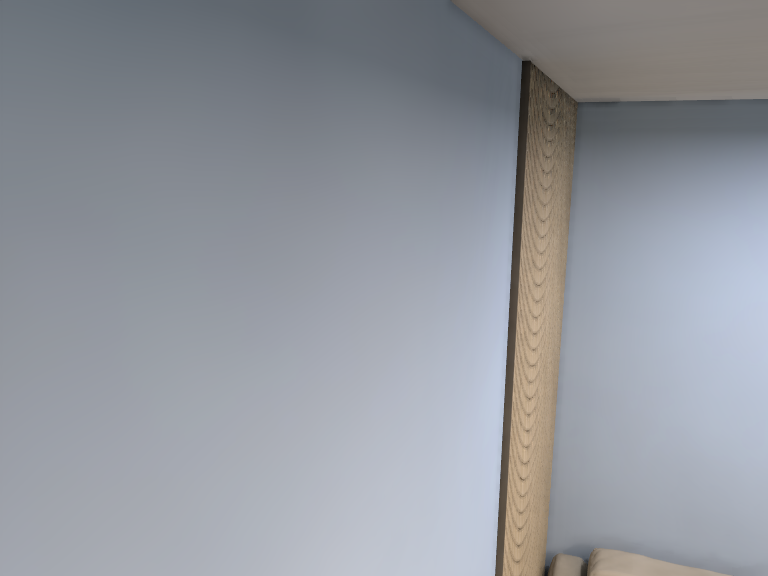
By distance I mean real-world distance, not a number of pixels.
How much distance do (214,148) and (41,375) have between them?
162 mm

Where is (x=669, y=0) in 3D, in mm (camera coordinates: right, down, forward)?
(349, -351, 774)

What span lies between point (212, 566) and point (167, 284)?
0.629 ft

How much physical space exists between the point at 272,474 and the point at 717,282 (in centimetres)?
222.7

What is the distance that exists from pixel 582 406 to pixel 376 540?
2.026m

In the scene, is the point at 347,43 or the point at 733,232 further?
the point at 733,232

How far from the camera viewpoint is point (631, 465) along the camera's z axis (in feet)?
8.274

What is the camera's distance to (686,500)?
247.0cm

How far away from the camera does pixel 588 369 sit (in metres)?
2.510

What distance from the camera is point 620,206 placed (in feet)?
7.713

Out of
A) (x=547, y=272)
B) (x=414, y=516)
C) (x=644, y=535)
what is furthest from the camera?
(x=644, y=535)

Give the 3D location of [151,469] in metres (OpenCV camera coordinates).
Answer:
(-0.127, 0.099, 0.345)

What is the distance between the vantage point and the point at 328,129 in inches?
19.95

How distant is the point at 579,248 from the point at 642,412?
0.687m

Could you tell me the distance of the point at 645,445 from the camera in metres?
2.487

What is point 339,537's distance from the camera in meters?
0.600

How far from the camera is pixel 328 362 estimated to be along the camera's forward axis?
1.785 ft

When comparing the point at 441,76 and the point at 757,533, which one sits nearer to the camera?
the point at 441,76

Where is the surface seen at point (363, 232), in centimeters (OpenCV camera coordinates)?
(-1.9, -5.2, 59.2)

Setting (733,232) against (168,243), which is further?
(733,232)

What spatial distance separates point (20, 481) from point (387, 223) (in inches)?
17.21

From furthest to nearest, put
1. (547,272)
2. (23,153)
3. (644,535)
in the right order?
(644,535) → (547,272) → (23,153)

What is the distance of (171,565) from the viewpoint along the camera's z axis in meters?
0.368
